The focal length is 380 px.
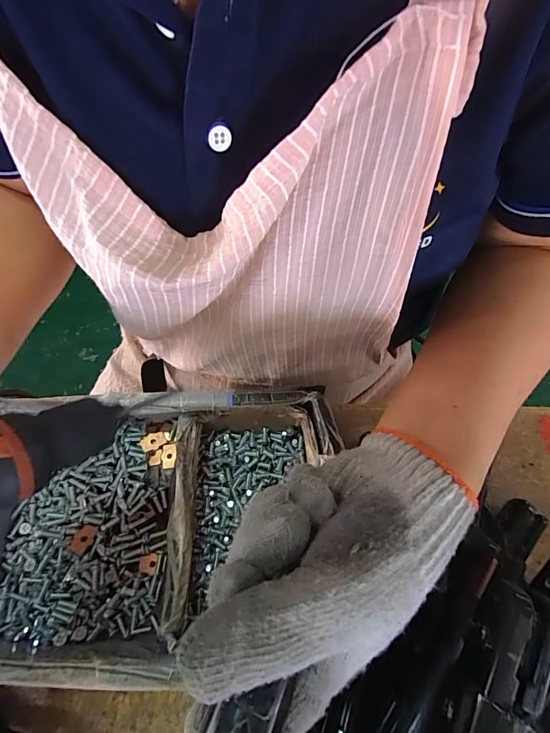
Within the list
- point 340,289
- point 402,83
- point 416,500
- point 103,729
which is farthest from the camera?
point 103,729

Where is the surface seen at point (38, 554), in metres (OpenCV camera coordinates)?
(-0.173, 0.138, 0.282)

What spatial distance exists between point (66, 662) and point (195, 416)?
16.3 cm

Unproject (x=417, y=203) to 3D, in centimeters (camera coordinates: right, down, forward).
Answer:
(6.1, -7.0, 16.5)

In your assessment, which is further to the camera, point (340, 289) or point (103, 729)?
point (103, 729)

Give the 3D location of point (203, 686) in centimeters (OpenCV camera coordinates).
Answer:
(-2.5, 10.9, 13.1)

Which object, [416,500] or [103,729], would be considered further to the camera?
[103,729]

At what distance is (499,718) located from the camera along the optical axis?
0.15 m

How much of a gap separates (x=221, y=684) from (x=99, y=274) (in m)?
0.18

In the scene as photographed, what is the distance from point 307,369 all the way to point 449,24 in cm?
21.1

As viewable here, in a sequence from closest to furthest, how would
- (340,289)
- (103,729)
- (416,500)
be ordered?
(416,500) < (340,289) < (103,729)

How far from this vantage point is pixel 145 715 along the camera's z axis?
0.837 ft

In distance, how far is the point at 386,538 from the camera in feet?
0.50

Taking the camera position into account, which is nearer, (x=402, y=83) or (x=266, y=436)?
(x=402, y=83)

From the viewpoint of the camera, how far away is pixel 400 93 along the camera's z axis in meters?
0.14

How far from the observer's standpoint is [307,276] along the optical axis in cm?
20.4

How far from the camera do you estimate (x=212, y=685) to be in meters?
0.13

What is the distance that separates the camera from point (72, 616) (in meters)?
0.27

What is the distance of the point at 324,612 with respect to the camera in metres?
0.14

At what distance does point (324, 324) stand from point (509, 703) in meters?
0.19

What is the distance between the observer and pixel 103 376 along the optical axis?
1.595ft

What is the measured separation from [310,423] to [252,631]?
0.520 feet

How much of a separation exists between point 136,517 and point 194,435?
80 millimetres
